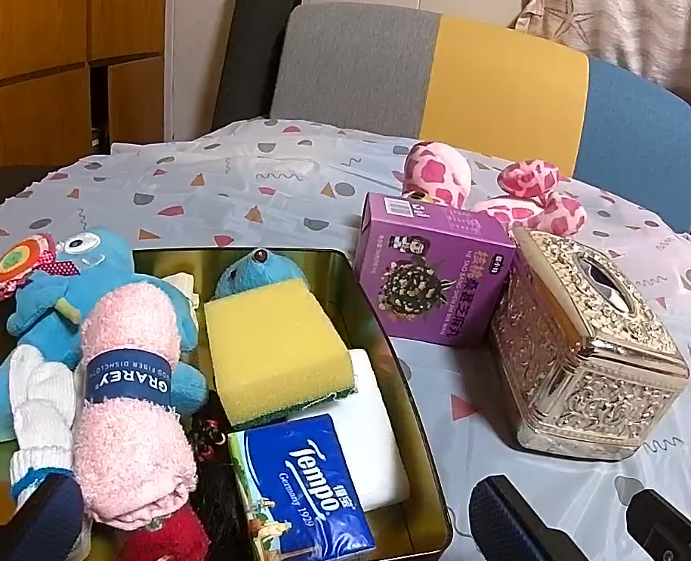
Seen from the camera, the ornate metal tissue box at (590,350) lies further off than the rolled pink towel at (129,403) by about 8.4 cm.
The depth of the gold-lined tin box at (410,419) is 23.9 cm.
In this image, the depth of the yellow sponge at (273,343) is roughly 24.3 cm.
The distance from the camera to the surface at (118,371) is 18.0 cm.
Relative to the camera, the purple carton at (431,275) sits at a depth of 35.6 cm.
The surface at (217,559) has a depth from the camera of 17.6 cm.
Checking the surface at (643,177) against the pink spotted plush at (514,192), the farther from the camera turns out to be the surface at (643,177).
